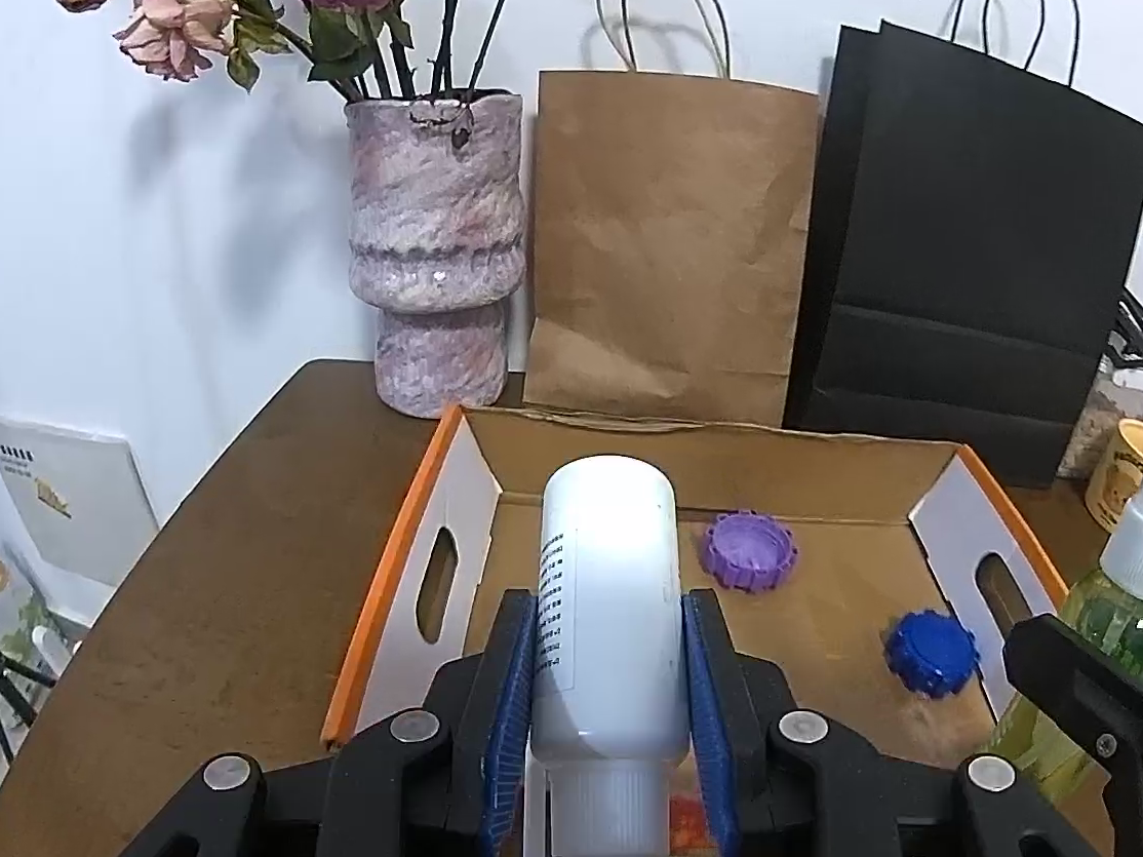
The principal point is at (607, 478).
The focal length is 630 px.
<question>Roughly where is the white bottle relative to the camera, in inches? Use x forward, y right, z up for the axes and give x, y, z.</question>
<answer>4.2, 0.0, -1.1</answer>
